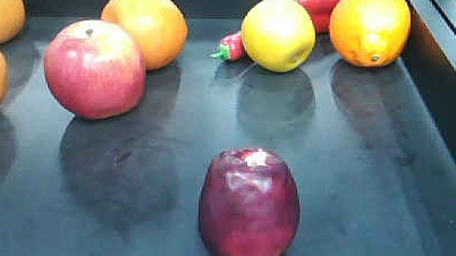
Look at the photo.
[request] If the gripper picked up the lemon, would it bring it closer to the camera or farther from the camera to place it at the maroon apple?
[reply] closer
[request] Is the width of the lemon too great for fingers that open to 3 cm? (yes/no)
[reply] yes
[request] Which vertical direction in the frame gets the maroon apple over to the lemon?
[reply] up
